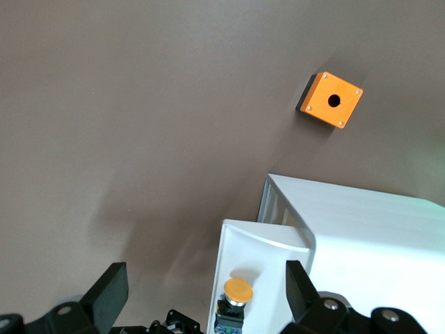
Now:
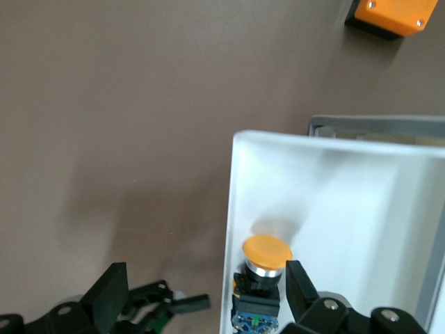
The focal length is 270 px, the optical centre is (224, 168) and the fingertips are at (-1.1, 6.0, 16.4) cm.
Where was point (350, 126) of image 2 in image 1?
[282, 199]
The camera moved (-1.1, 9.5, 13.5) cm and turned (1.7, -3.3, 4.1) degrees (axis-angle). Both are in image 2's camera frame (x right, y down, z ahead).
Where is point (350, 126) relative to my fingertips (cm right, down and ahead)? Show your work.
Same point in image 1: (282, 199)
Lens distortion: small
Without the rotation = (282, 199) rotated by (-1.7, 3.3, -4.1) degrees = (301, 203)
Shift in y = 203 − 126 = 77 px
Pixels from centre = 203 − 168 = 35 px
Depth = (focal length × move down − pixels from centre × move ahead) / shift = (270 × 9.5 − 35 × 13.5) / 77 = (2565 − 472.5) / 77 = 2092.5 / 77 = 27.2 cm
Right of the camera ≈ 12.8 cm
Down from the camera ≈ -4.2 cm
From the fingertips = (right, down, depth) − fingertips = (12.8, -4.2, 27.2) − (-1.1, 6.0, 16.4) = (13.9, -10.2, 10.8) cm
Between the fingers? no
